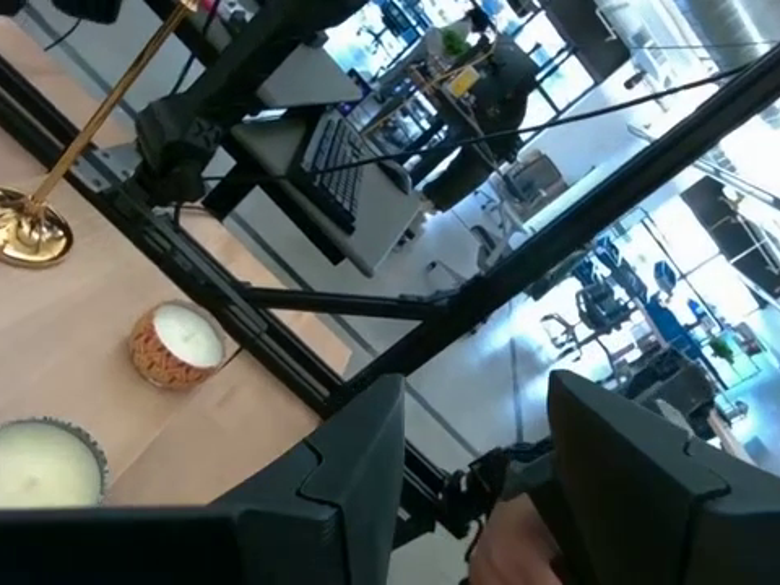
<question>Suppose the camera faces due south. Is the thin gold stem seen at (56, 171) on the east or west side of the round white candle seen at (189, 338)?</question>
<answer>east</answer>
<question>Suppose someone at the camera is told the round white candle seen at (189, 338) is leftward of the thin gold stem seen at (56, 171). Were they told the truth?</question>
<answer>no</answer>
